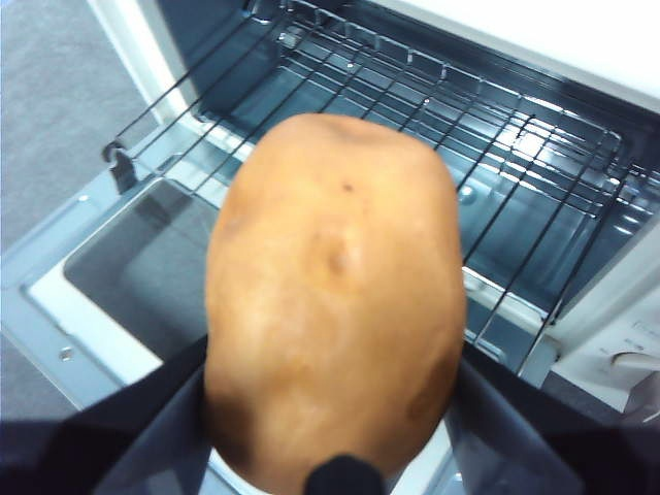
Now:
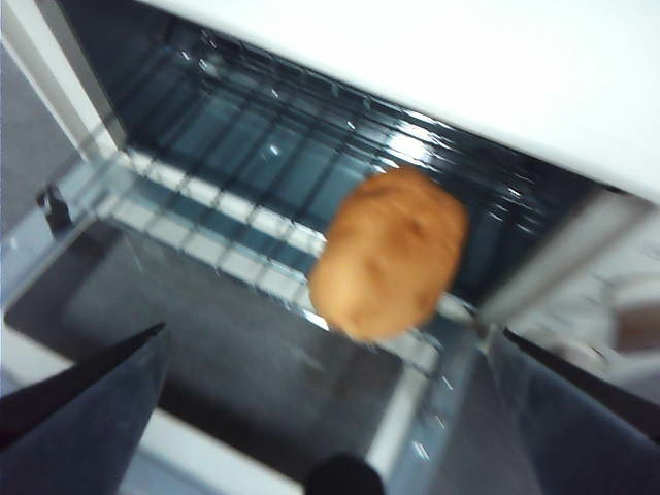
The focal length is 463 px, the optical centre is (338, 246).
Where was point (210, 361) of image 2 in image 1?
hidden
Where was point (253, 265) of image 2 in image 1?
hidden
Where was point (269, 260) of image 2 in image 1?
hidden
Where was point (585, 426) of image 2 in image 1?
on the gripper
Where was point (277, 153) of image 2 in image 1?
hidden
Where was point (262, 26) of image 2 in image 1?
out of view
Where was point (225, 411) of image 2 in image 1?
hidden
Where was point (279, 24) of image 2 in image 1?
out of view
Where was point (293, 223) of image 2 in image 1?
hidden
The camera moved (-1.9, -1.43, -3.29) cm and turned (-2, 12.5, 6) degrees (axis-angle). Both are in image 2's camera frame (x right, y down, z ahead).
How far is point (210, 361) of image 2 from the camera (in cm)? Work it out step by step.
Same point in image 1: hidden, so can't triangulate
Estimated depth ≈ 30.5 cm
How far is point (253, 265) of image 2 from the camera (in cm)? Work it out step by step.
Same point in image 1: hidden, so can't triangulate
Estimated depth ≈ 30.2 cm
